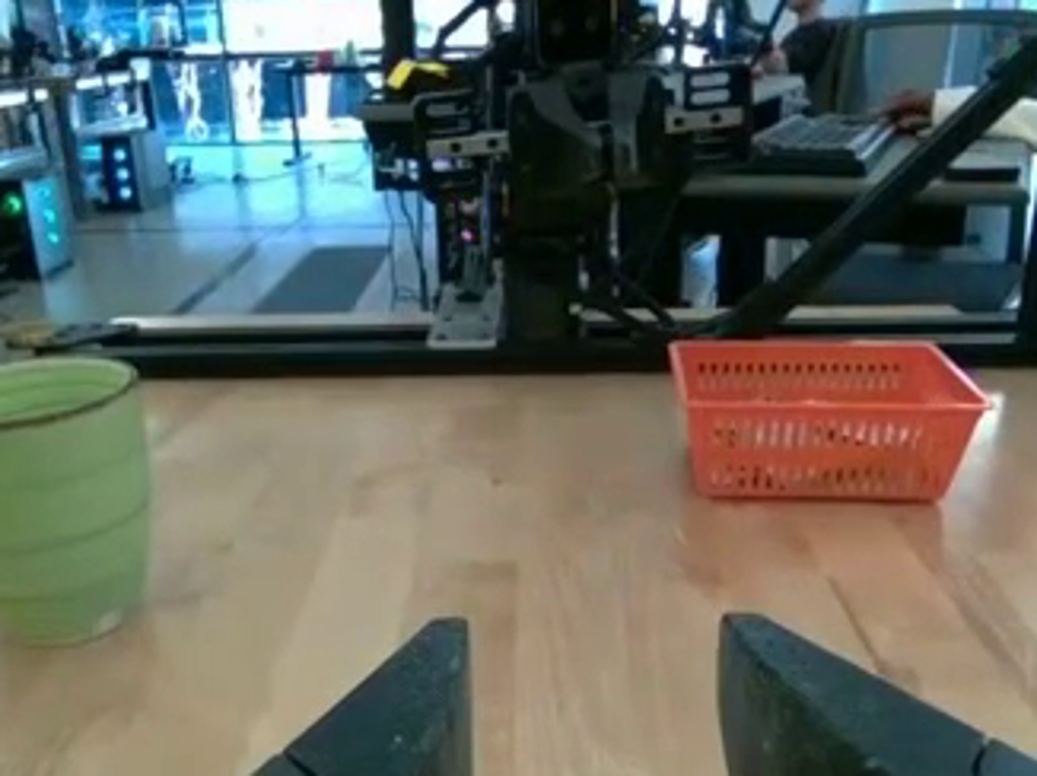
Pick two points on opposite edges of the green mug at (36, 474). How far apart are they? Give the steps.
Actual span ≈ 12.3 cm
Edge pixels: (14, 362), (69, 640)
Span in pixels = √((69 - 14)² + (640 - 362)²) = 283 px
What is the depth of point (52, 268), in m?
4.356
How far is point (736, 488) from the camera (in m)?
0.538
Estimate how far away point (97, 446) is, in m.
0.398
